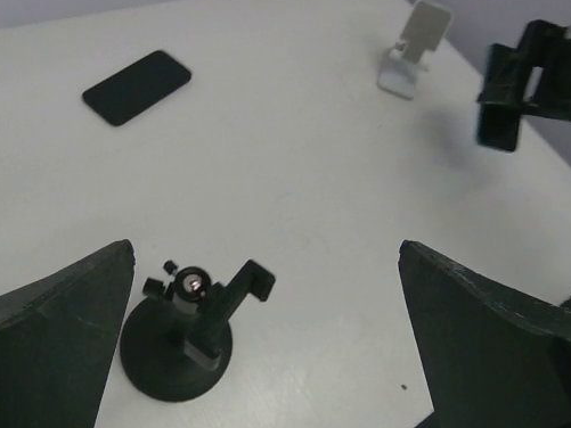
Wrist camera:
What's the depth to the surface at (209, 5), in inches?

28.8in

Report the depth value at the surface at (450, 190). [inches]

26.0in

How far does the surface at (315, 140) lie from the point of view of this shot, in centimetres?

64.2cm

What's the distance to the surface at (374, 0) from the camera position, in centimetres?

86.5cm

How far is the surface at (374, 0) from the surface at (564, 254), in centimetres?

56.9cm

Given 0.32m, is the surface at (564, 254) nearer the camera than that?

nope

